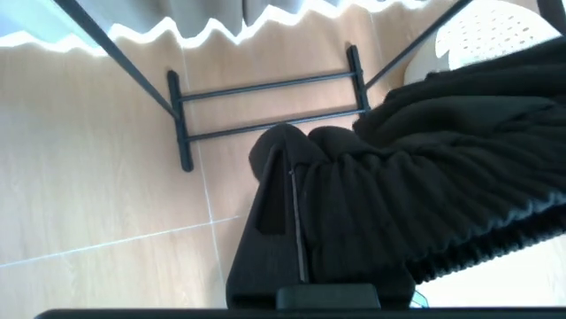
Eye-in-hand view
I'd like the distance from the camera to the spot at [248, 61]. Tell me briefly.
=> The range from the camera to the spot at [248, 61] is 121.4 cm.
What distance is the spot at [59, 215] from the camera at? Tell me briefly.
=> Measured from the camera, the spot at [59, 215] is 106.7 cm away.
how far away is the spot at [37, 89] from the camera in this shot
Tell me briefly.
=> The spot at [37, 89] sits 112.2 cm from the camera.
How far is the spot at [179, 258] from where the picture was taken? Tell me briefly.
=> The camera is separated from the spot at [179, 258] by 109.4 cm.
